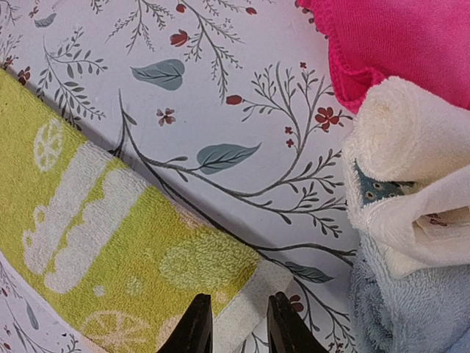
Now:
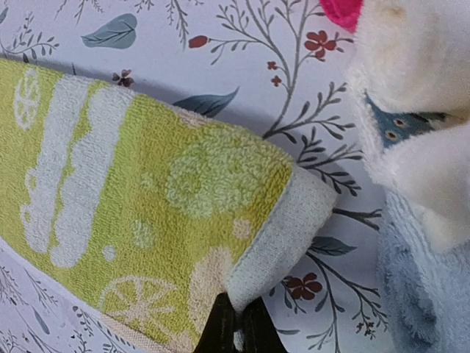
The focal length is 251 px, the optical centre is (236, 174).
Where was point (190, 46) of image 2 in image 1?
[227, 102]
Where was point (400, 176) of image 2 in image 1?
[372, 224]
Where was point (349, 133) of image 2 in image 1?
[339, 189]
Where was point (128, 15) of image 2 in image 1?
[177, 61]
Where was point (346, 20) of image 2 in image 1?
[350, 104]
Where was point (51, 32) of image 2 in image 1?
[101, 54]
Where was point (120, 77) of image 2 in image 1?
[164, 114]
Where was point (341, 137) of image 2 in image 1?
[332, 192]
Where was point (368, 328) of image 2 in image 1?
[338, 348]
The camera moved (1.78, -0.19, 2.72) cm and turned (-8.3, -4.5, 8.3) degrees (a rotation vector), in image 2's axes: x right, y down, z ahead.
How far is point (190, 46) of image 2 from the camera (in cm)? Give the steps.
Same point in image 1: (227, 102)
Lens distortion: too large to triangulate
Depth ≈ 9.6 cm
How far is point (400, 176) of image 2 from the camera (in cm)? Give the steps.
Same point in image 1: (372, 224)
Lens distortion: too large to triangulate
Depth ≈ 5.3 cm
